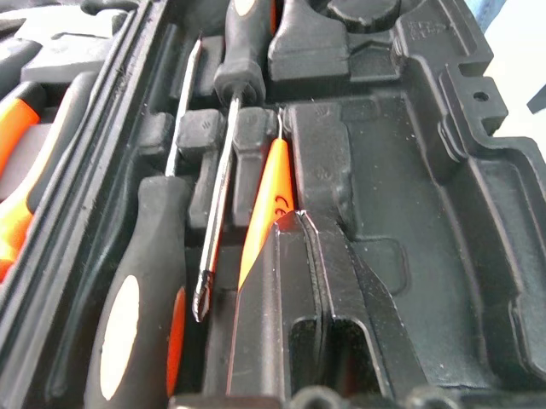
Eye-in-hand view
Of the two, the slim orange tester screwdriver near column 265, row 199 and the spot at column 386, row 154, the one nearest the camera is the slim orange tester screwdriver near column 265, row 199.
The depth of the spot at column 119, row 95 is 14 centimetres.
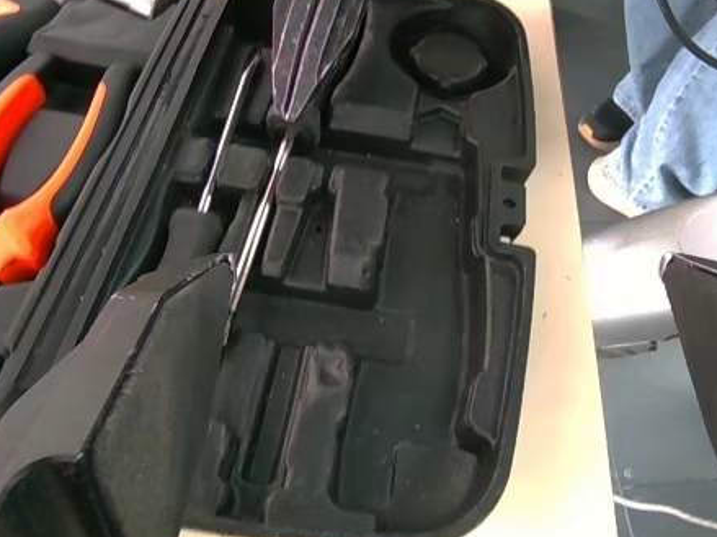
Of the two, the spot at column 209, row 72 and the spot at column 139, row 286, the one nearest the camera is the spot at column 139, row 286.
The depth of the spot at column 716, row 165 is 93 centimetres.
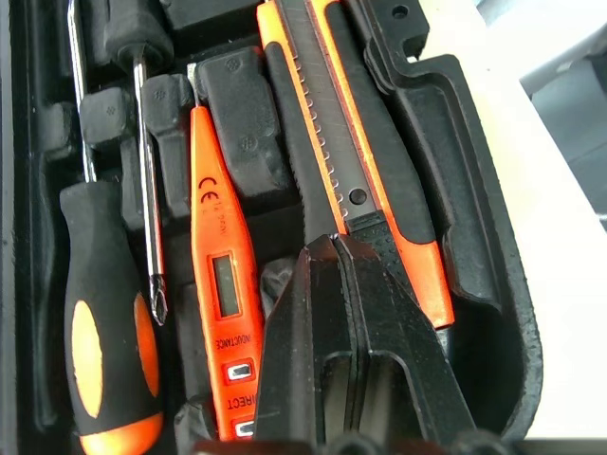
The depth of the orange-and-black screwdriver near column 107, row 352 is 10 centimetres.
